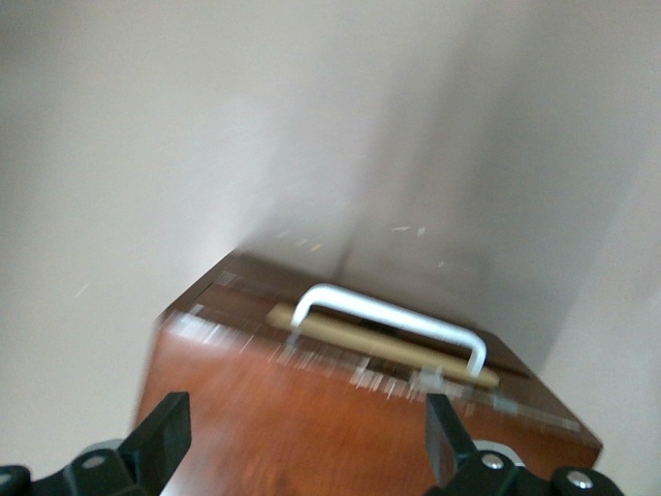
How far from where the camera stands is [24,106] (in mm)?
447

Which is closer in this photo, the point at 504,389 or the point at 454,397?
the point at 454,397

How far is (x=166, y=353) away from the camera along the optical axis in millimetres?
283

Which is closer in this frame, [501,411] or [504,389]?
[501,411]

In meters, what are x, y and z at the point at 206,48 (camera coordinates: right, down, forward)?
(-0.141, -0.225, 0.438)

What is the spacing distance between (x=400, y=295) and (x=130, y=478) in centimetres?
41.3

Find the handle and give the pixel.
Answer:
(387, 322)

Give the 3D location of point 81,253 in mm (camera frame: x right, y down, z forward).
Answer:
(-306, 2, 481)

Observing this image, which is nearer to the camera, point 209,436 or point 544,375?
point 209,436

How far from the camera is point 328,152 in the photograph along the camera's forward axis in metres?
0.461

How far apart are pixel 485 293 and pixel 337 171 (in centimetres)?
23.8

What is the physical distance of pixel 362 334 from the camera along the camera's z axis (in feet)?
1.106

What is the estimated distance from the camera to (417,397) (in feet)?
0.955

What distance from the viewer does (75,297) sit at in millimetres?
491

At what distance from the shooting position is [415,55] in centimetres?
44.2

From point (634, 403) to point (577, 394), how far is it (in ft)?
0.260

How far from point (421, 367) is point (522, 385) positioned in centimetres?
10.3

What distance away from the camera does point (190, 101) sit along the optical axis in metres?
0.448
